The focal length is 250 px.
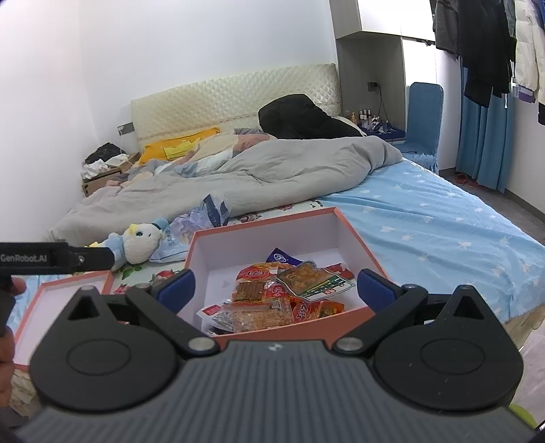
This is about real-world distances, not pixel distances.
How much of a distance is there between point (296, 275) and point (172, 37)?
2.244 metres

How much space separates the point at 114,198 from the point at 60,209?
3.259ft

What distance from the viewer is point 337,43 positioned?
183.9cm

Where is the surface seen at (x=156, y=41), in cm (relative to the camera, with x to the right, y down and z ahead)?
(-106.7, -150.2, 167.7)

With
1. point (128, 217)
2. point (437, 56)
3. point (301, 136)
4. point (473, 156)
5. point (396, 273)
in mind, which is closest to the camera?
point (396, 273)

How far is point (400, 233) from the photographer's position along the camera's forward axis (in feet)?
2.044

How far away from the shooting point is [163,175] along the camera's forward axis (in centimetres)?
110.5

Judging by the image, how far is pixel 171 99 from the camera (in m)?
1.862

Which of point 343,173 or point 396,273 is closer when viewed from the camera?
point 396,273

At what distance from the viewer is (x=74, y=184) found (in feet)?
5.055

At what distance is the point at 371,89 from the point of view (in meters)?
2.056

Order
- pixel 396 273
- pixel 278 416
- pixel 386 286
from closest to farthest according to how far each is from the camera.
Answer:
pixel 278 416 → pixel 386 286 → pixel 396 273

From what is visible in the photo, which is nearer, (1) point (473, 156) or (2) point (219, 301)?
(2) point (219, 301)

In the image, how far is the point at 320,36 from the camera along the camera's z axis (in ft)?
6.088

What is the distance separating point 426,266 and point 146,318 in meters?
0.582

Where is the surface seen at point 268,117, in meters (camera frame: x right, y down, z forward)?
(-0.049, -0.551, 1.424)

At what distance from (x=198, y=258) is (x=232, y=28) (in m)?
2.073

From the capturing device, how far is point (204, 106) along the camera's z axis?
1.933 meters

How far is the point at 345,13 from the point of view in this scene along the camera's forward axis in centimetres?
150.2

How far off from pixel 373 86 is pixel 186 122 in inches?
67.41

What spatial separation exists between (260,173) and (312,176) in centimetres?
22.6

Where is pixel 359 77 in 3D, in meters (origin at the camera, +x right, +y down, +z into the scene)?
(0.759, -1.229, 2.004)

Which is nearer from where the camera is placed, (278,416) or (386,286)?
(278,416)
